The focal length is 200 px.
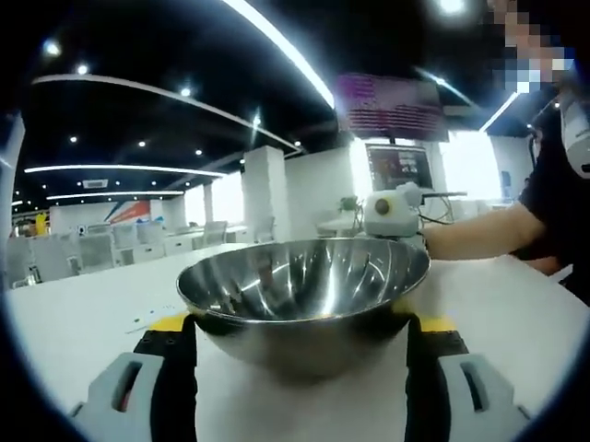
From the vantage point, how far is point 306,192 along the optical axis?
4832mm

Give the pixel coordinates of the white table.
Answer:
(74, 322)

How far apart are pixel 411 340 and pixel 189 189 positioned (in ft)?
21.122

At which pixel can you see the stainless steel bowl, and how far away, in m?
[304, 285], 0.224 m

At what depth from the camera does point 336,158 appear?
4501 mm

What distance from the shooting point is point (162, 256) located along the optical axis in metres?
1.822

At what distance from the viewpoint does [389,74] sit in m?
2.016

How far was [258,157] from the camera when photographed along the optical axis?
4.324m

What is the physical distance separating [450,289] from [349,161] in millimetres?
4544

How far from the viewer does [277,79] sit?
231.4cm

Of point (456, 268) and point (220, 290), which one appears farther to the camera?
point (456, 268)

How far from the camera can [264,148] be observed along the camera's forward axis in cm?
423.8

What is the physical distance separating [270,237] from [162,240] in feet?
7.293

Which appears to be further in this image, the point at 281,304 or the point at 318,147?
the point at 318,147

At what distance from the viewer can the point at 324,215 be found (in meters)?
4.682

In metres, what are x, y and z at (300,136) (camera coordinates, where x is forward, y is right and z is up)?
(4.340, -0.022, 2.153)

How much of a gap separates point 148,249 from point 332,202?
388.8 centimetres

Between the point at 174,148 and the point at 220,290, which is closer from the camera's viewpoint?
the point at 220,290

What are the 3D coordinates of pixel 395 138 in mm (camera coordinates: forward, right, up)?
(777, 438, 414)
